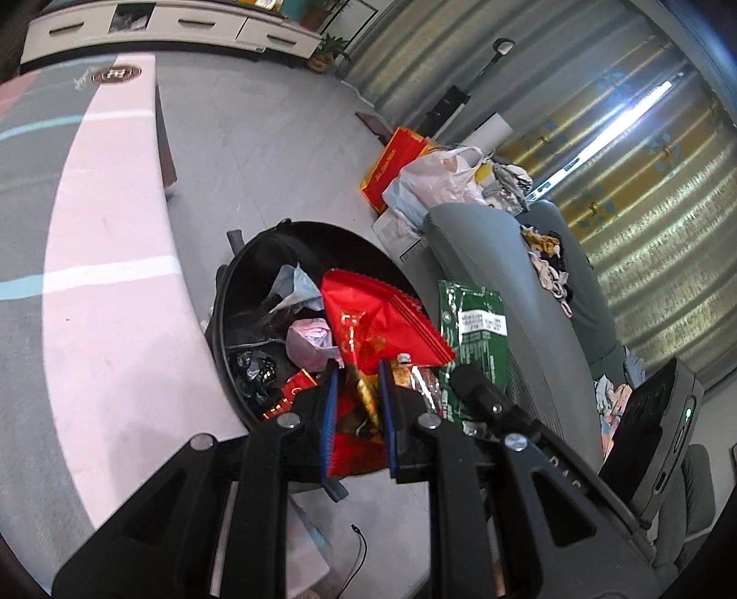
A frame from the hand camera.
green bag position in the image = [474, 331]
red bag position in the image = [396, 165]
